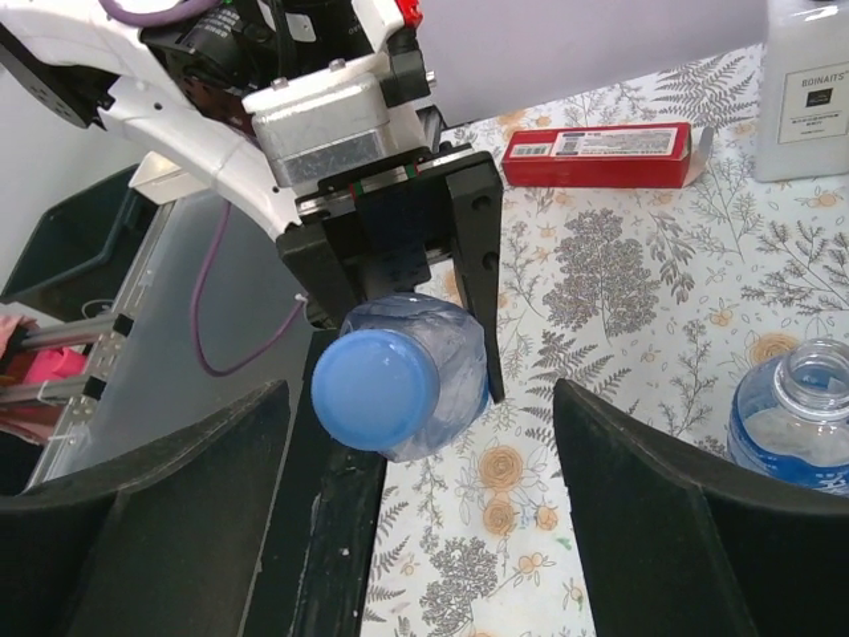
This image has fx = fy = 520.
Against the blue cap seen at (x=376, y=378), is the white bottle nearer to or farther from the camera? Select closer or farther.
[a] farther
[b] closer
a
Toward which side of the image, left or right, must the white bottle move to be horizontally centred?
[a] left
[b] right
a
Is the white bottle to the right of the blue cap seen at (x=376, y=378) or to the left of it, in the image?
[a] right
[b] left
a
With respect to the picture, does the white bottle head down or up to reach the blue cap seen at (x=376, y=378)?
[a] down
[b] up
a
